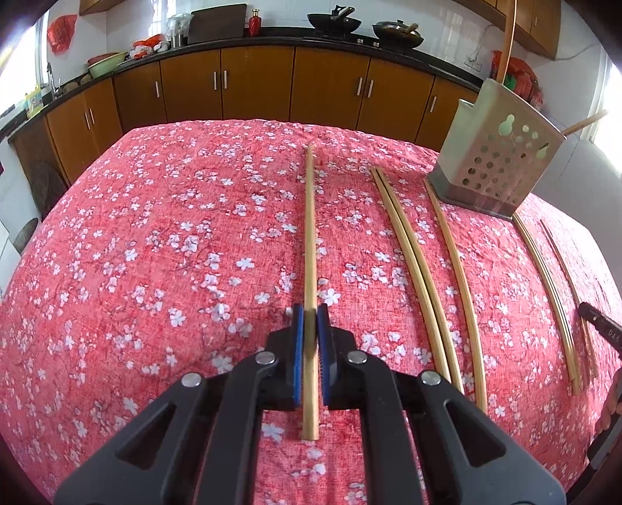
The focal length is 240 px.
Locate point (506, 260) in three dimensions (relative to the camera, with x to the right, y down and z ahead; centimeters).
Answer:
(19.7, 0.7, 18.1)

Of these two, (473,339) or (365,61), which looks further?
(365,61)

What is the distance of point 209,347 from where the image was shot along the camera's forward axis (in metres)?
0.11

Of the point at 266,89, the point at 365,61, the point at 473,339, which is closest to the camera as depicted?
the point at 473,339

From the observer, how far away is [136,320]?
0.11 meters

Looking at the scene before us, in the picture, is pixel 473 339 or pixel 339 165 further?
pixel 339 165

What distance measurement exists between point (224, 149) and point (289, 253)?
0.538ft

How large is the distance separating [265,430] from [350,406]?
5.8 centimetres

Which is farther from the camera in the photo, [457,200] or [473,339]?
[457,200]

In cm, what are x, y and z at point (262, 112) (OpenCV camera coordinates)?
(-26.1, -77.5, 112.7)

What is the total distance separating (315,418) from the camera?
0.10 metres

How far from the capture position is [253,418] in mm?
47

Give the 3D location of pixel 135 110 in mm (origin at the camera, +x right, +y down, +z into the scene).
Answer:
(-1091, -895, 984)

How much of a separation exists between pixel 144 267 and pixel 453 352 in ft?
0.69

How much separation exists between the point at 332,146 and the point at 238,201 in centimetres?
14.2

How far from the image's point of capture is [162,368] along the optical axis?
0.325ft

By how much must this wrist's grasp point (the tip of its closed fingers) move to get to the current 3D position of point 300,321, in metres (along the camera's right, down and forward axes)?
(-0.004, -0.006, -0.033)

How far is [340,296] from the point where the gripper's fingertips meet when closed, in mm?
24

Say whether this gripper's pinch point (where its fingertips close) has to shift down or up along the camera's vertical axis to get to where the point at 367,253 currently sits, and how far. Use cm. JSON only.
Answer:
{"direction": "up", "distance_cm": 3.5}

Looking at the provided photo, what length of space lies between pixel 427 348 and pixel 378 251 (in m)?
0.08

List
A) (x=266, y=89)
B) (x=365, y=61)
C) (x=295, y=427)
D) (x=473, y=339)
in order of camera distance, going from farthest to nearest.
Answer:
(x=266, y=89), (x=365, y=61), (x=473, y=339), (x=295, y=427)

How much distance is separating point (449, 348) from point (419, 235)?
9.8 centimetres

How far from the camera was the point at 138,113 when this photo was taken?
1.00 m

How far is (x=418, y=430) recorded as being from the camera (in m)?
0.05

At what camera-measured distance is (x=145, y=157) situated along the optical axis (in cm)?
22.5

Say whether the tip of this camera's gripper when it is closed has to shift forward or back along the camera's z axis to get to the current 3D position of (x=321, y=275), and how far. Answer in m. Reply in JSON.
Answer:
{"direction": "forward", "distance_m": 0.019}

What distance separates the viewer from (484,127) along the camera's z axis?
0.15m
